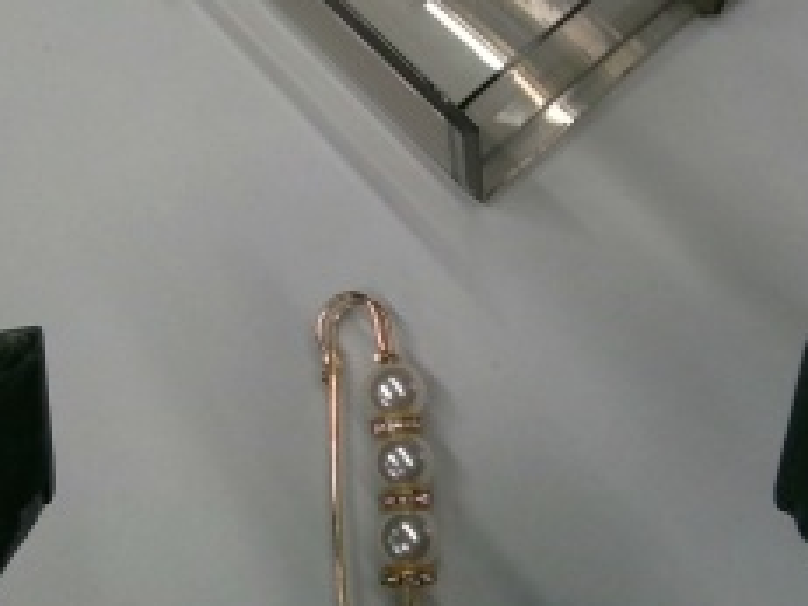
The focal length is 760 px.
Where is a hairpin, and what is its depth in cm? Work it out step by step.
Location: (393, 383)
Edge pixels: (331, 505), (432, 498)
Apparent size = sqrt((432 - 331)^2 + (505 - 498)^2) = 101 px
True size ≈ 1.9 cm
Depth = focal length * true size / apparent size = 760 * 1.9 / 101 = 14.3 cm
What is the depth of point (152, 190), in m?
0.170
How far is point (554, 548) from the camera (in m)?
0.134
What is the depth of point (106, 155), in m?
0.175
